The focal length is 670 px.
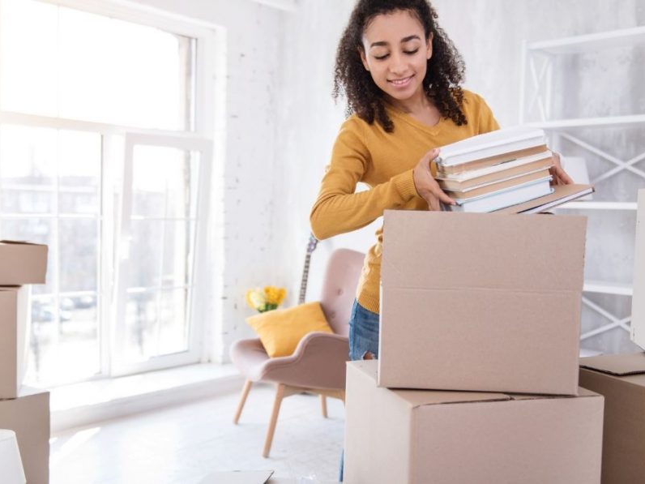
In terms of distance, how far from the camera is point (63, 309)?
383cm

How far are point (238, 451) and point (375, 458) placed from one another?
2.21 meters

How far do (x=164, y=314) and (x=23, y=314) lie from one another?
2200 millimetres

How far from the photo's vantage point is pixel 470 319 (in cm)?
106

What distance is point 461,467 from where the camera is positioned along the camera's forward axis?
101 cm

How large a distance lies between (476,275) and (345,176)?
0.44 m

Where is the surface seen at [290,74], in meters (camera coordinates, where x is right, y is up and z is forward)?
(-0.22, 1.13, 4.54)

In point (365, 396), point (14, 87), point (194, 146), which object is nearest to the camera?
point (365, 396)

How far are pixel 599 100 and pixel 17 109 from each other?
2916mm

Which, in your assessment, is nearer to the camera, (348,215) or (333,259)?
(348,215)

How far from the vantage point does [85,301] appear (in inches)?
155

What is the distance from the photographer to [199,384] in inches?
158

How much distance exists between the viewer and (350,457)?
1248 millimetres

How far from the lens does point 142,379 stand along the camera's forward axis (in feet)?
13.1

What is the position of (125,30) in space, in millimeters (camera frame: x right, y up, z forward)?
(-1166, 1251, 3992)

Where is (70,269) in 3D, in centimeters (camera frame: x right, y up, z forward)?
(-143, -16, 384)

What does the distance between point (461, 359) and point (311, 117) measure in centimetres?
348

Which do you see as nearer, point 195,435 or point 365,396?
point 365,396

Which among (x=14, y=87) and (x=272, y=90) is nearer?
(x=14, y=87)

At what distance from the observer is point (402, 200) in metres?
1.24

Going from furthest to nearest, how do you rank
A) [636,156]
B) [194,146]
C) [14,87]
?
[194,146] > [14,87] > [636,156]

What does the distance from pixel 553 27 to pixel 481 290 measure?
100.0 inches

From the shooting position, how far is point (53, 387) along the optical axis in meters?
3.79
